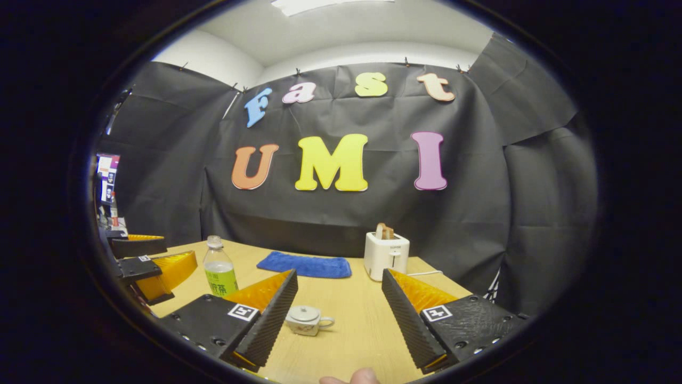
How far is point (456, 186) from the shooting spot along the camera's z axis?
2.140 ft

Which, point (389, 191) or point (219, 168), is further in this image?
point (219, 168)

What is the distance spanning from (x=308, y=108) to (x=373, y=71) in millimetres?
567

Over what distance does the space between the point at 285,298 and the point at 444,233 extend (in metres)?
0.772

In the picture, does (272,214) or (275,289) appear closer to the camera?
(275,289)

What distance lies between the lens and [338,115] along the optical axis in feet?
2.767

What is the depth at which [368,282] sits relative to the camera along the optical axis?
0.507m

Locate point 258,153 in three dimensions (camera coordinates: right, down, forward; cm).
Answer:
(-51.4, -29.6, 90.0)

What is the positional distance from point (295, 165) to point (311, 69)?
99.4 cm

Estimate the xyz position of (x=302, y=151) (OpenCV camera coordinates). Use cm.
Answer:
(-21.3, -27.1, 84.5)

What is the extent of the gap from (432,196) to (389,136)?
38.1 cm

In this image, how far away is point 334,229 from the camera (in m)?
0.765

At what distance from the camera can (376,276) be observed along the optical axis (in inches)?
19.82

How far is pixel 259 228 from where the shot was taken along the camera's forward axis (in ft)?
2.689

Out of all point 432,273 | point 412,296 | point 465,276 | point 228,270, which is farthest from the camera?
point 465,276

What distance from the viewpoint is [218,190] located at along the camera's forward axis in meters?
0.877

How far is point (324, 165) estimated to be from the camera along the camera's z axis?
2.660 feet
